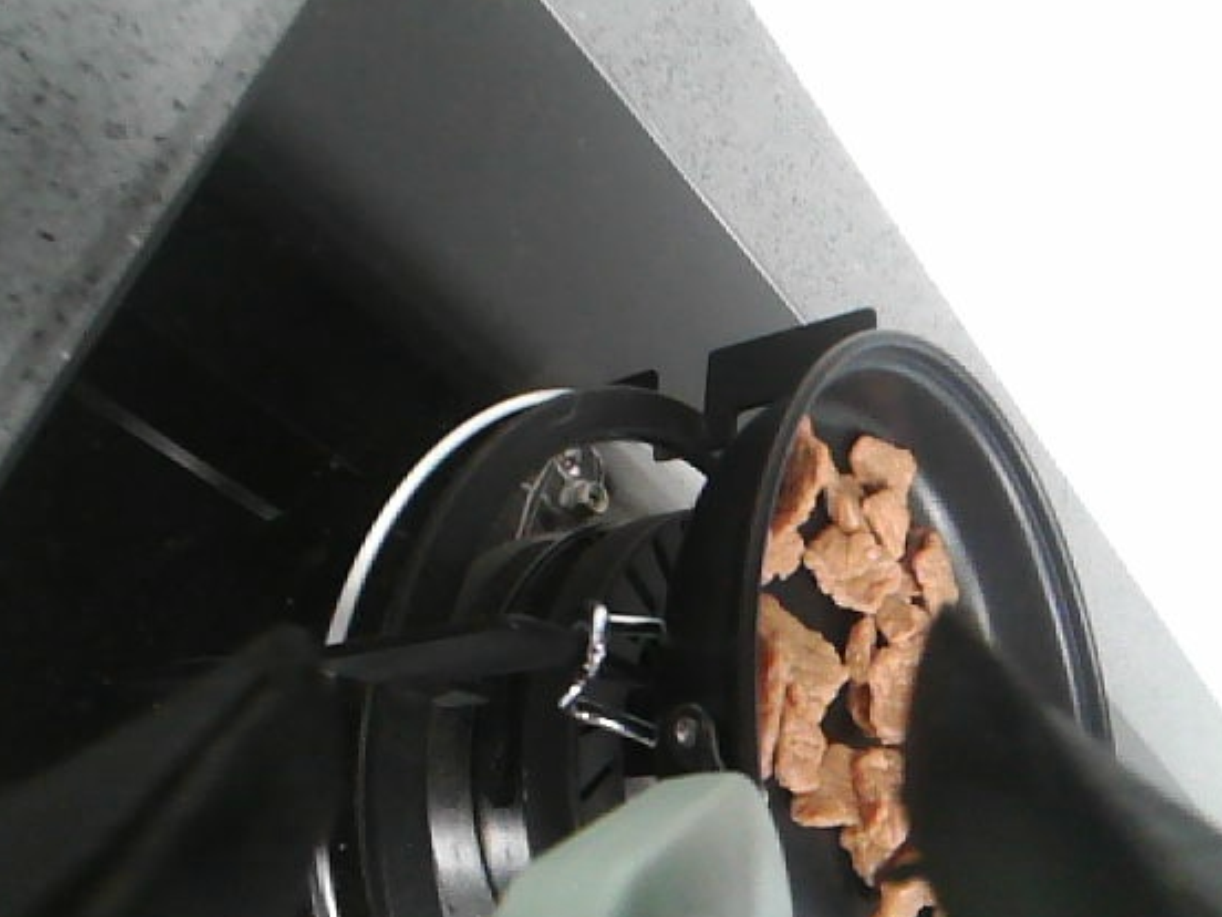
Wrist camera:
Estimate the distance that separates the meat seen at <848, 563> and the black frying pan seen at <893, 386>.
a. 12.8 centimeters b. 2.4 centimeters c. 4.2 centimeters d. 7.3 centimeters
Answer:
c
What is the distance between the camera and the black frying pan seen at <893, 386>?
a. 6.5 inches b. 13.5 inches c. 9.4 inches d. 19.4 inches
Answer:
c
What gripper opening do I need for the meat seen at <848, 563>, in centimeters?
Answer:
1.9 centimeters.
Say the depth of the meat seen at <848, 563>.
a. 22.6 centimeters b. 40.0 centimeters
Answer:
a
